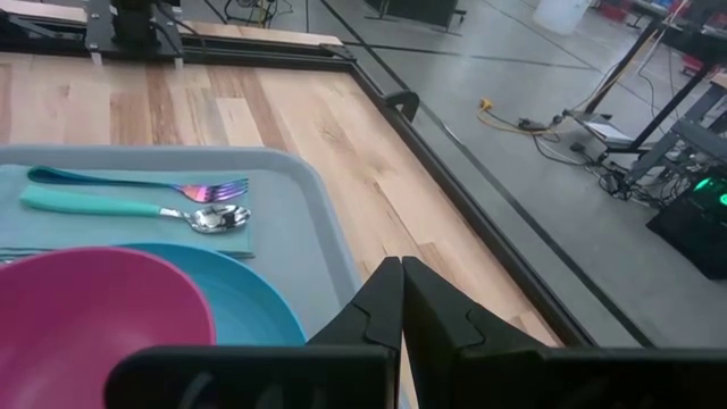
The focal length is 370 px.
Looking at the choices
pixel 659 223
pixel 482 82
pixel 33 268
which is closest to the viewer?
pixel 33 268

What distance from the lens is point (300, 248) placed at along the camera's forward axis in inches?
15.29

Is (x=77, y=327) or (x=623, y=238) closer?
(x=77, y=327)

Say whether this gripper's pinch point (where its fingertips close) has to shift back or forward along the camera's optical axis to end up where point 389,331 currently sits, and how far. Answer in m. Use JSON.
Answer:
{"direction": "back", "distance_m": 0.046}

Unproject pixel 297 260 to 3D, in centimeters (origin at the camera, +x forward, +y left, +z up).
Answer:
(37.5, 6.8, -5.5)

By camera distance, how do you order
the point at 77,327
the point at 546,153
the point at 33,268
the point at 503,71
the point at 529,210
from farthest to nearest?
the point at 503,71
the point at 546,153
the point at 529,210
the point at 77,327
the point at 33,268

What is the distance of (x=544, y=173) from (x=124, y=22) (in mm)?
2660

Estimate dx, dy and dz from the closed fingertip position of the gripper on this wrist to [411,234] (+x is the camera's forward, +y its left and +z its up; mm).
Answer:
(345, -47, -16)

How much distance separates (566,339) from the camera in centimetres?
39.4

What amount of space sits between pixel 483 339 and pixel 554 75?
4788mm

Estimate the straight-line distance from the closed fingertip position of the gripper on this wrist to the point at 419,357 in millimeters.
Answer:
31

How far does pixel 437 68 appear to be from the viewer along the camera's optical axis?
350.1 cm

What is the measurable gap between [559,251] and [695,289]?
88.3 centimetres

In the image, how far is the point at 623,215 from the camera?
2503 mm

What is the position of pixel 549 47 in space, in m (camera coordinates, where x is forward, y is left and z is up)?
(4.815, -2.427, 2.092)

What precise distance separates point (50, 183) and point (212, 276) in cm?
20.4

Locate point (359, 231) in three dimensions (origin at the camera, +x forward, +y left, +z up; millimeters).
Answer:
(435, 6, -29)

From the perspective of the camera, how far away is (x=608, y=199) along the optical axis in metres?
2.603

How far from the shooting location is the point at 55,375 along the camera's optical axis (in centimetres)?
23.8

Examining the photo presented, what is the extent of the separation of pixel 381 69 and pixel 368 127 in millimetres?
2750

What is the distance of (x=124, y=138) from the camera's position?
1.426ft

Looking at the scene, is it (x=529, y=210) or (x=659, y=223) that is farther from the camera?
(x=659, y=223)

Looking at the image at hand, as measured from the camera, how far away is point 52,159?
1.224ft

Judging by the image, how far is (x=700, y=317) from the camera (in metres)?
1.936

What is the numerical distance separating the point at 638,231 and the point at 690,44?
1264 mm

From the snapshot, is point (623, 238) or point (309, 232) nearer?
point (309, 232)

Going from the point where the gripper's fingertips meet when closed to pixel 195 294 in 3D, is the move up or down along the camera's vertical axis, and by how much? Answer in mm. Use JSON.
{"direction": "down", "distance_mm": 38}
